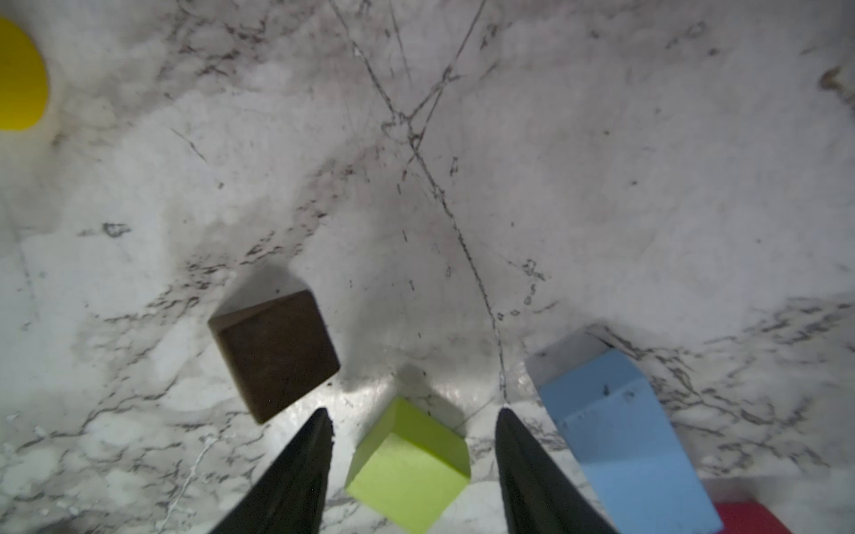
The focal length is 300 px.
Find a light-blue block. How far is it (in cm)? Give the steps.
Position in the image: (601, 403)
Opposite edges: (589, 480), (675, 433)
Apparent span = √((675 − 589)² + (480 − 433)²) = 98 px
True span ≈ 2.8 cm
Depth = focal length × true span / apparent span = 300 × 2.8 / 98 = 8.6 cm
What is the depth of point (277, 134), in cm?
8.8
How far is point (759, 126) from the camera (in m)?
0.081
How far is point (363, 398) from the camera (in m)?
0.107
